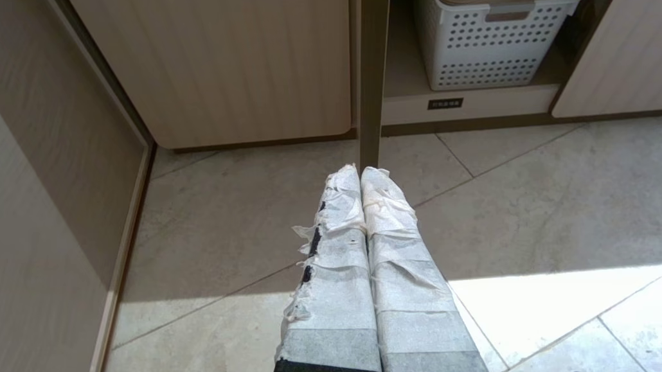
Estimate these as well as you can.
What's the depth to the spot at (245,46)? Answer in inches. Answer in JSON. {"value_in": 28.4}
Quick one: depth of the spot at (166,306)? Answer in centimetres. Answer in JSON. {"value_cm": 74.3}
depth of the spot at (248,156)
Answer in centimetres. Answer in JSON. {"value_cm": 94.6}
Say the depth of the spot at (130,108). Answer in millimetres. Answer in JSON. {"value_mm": 837}
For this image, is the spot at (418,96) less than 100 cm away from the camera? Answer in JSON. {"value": true}
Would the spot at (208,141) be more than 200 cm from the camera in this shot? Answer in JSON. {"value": false}
